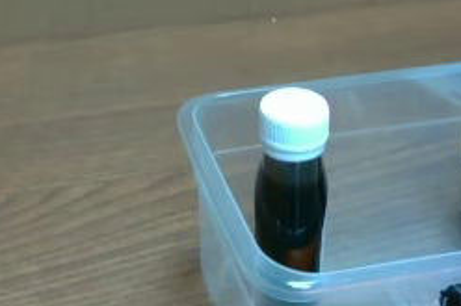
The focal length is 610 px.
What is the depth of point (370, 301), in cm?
20.8
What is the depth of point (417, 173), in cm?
35.7
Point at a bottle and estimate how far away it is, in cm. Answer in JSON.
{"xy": [292, 203], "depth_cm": 26.1}
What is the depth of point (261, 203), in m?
0.269
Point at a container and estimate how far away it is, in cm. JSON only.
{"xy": [222, 203], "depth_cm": 23.6}
